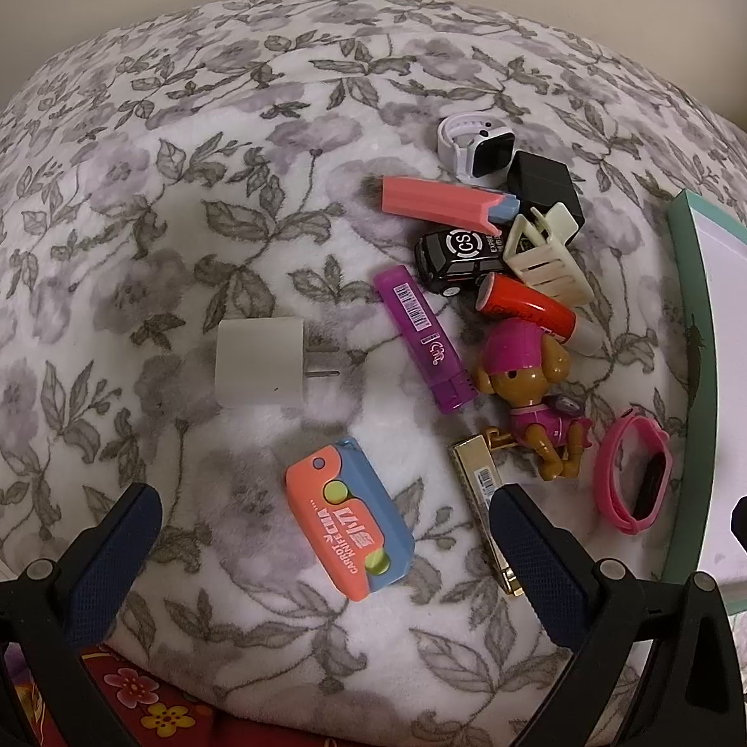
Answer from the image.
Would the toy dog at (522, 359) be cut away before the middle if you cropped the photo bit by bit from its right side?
yes
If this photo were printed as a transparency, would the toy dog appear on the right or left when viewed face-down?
left
